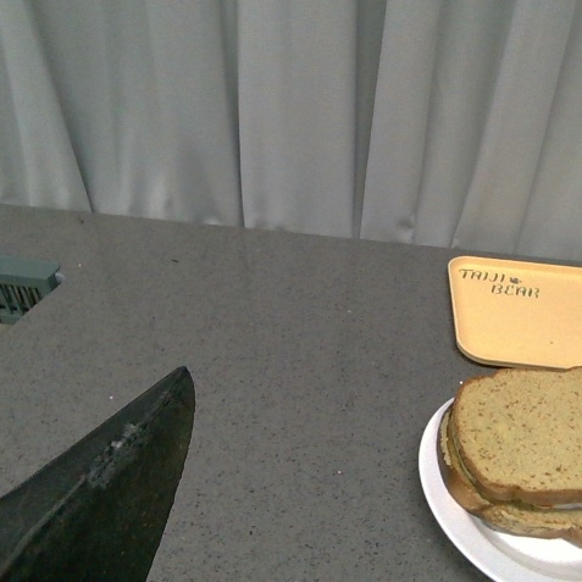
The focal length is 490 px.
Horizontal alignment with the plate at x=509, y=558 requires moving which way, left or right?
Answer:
right
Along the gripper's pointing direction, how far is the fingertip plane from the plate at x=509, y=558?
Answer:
11.4 centimetres
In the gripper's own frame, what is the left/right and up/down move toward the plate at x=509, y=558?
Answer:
right by 9.7 centimetres, down by 24.8 centimetres
